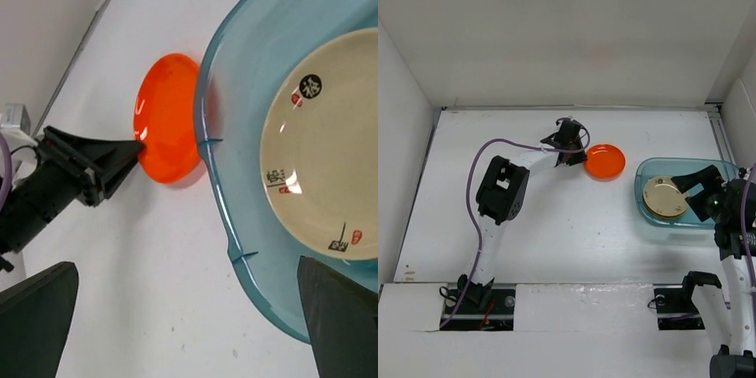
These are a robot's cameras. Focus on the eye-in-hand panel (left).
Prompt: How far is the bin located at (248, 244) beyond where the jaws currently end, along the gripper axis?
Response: 8.9 centimeters forward.

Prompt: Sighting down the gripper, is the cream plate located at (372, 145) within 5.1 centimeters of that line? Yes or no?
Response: No

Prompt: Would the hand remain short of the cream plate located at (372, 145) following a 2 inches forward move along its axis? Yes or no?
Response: Yes

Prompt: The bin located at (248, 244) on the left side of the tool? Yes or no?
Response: No

